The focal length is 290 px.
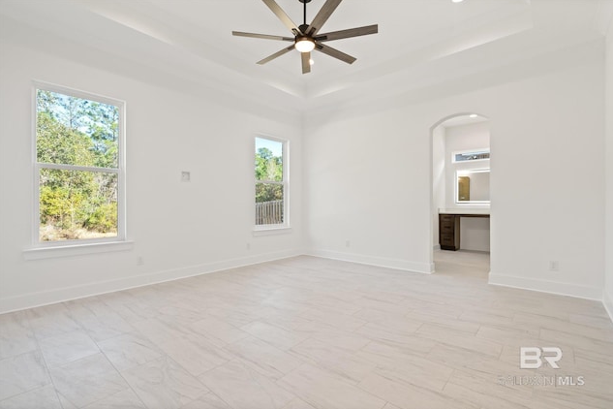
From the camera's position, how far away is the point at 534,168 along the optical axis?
3.82 metres

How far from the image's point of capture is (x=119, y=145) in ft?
12.7

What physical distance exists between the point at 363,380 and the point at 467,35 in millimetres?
4191

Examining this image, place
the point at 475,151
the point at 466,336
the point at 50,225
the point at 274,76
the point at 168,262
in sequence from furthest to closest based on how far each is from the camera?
the point at 475,151
the point at 274,76
the point at 168,262
the point at 50,225
the point at 466,336

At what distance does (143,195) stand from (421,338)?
12.4 feet

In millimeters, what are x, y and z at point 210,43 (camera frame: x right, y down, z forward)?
(-1357, -2282, 4127)

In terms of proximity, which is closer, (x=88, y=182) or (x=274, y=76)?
(x=88, y=182)

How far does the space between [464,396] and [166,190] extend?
4.15 meters

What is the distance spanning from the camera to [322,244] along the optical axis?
6.17 m

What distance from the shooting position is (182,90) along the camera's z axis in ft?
14.6

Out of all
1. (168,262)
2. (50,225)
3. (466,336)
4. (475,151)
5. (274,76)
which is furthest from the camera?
(475,151)

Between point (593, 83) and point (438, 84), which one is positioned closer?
point (593, 83)

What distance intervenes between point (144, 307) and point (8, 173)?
197 centimetres

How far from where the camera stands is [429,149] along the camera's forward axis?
15.6 feet

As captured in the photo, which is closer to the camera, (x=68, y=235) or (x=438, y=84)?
(x=68, y=235)

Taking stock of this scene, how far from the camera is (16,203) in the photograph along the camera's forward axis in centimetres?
307

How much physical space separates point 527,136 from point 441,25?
6.06 feet

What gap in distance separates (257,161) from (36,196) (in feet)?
10.7

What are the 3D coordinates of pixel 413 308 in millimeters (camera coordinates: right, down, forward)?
(1138, 1111, 3117)

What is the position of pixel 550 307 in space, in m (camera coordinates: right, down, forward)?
(2.63, 1.11, 3.14)

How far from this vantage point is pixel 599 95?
11.2ft

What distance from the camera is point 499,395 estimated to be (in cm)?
168

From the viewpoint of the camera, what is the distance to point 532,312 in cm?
300
